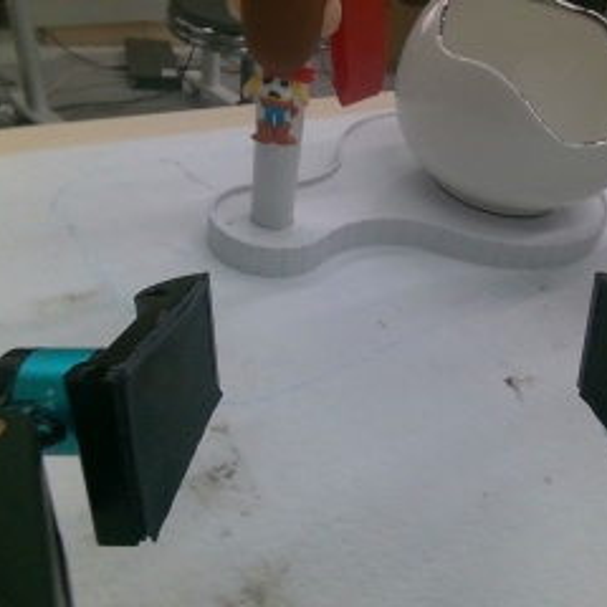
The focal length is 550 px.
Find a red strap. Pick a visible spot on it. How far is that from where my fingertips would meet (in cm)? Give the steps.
Where the fingertips would meet: pixel (398, 340), depth ≈ 11.4 cm
Red strap: pixel (360, 54), depth ≈ 21.5 cm
Ahead = object depth - fingertip depth = 21.5 - 11.4 = 10.1 cm
Right of the fingertips ≈ -0.6 cm
Down from the fingertips ≈ -10.5 cm
Straight-line distance = √(ahead² + right² + down²) = √(10.1² + (-0.6)² + (-10.5)²) = 14.6 cm
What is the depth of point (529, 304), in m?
0.264
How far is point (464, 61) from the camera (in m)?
0.244
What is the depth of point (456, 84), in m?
0.250
